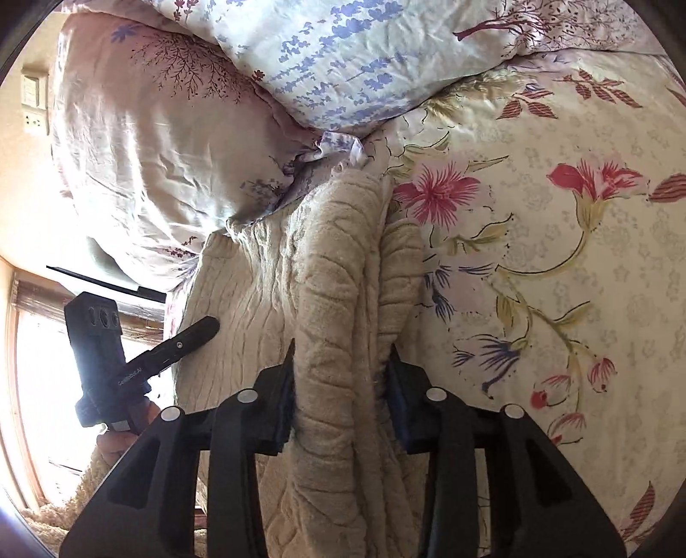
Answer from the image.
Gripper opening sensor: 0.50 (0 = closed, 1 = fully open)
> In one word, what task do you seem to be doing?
Folding
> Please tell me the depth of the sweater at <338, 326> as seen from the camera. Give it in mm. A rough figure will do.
Approximately 95 mm.
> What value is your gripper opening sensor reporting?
0.50
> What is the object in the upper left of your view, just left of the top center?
It is a pale pillow with a plant-like print.
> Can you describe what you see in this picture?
A cream knitted garment lies on a floral-patterned bed near some pillows, with black gripper jaws around part of it and another handheld black device at the left.
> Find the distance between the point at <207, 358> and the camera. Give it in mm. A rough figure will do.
Approximately 167 mm.
